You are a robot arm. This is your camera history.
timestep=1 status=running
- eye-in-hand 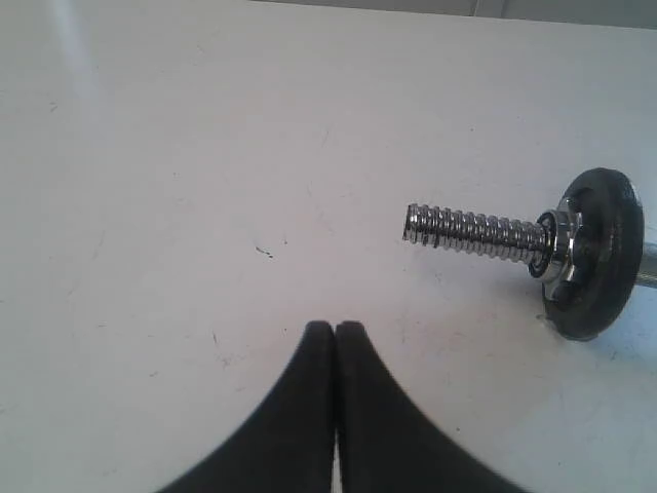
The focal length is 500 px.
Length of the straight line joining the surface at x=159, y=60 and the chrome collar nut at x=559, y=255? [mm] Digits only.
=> 387
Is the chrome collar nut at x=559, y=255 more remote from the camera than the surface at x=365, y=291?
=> No.
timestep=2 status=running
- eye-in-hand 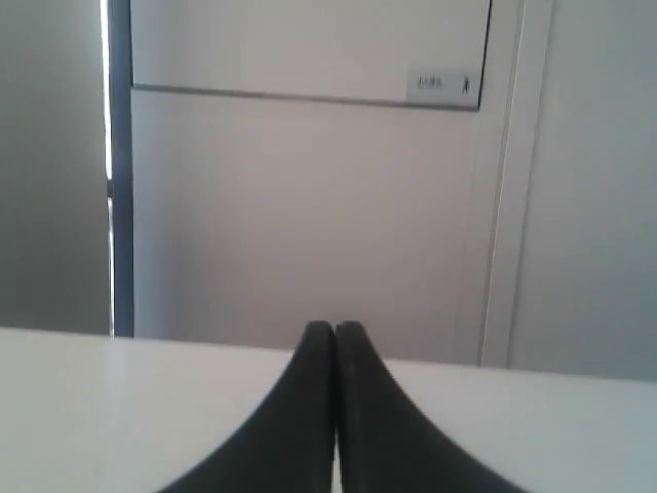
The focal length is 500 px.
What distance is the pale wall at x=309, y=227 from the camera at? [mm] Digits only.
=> 865
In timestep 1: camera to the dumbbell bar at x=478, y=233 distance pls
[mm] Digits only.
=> 248
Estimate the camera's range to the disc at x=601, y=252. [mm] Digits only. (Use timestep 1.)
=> 223
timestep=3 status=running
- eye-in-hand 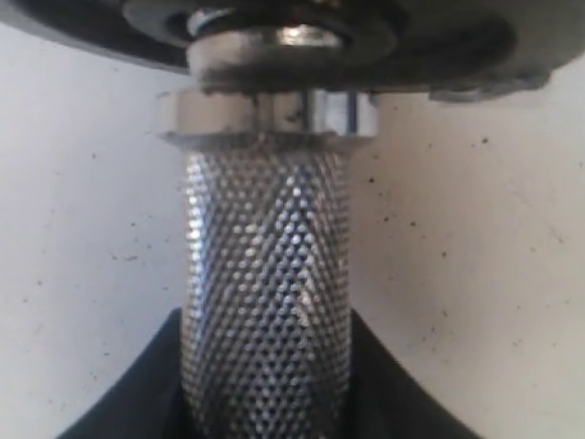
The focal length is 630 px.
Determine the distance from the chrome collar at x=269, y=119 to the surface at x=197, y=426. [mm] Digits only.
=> 42
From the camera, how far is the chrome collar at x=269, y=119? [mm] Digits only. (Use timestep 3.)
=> 79
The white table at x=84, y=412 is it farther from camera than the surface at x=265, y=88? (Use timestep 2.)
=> No.
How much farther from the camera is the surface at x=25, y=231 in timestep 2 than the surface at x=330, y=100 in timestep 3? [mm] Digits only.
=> 803
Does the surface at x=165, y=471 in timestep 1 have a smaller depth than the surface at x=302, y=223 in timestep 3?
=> No.
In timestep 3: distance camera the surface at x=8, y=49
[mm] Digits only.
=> 135
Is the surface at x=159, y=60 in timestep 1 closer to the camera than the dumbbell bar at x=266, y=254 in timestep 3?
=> No.
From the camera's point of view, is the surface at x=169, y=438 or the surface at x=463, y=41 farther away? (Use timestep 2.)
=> surface at x=463, y=41
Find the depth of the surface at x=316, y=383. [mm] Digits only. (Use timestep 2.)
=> 88
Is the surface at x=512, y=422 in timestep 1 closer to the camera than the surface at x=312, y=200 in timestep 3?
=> No.
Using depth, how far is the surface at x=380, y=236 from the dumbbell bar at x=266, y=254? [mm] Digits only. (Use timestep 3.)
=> 62
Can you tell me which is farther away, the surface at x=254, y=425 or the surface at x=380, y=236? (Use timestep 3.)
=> surface at x=380, y=236
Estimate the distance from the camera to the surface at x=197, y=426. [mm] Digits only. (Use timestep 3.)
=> 86
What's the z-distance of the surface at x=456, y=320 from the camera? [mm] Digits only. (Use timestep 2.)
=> 860
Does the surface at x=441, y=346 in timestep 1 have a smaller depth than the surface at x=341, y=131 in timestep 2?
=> Yes.
